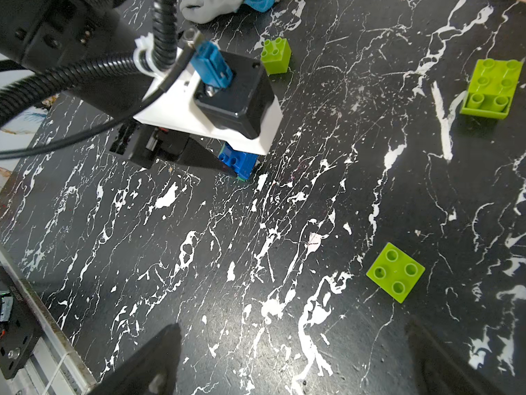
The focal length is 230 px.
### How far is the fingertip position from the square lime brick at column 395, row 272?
The distance from the fingertips to the square lime brick at column 395, row 272 is 0.117 m.

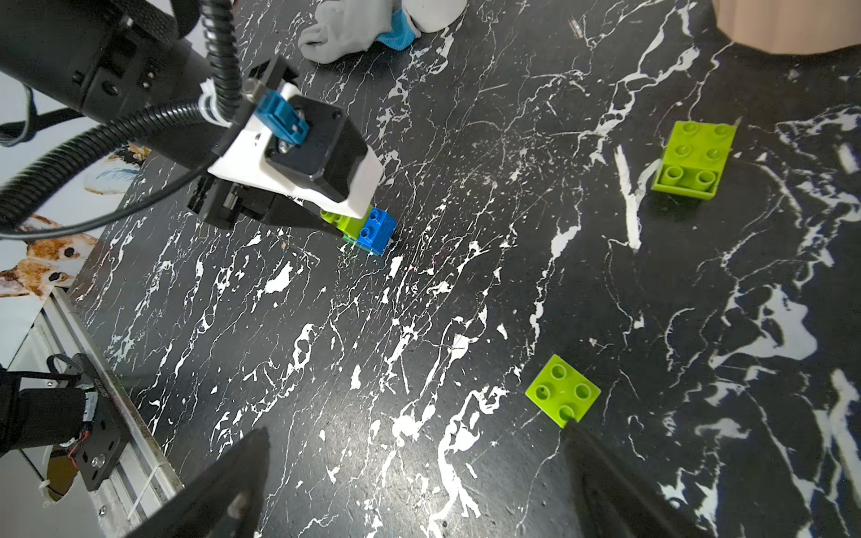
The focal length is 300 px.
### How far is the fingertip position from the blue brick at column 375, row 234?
The distance from the fingertips to the blue brick at column 375, row 234 is 0.186 m.

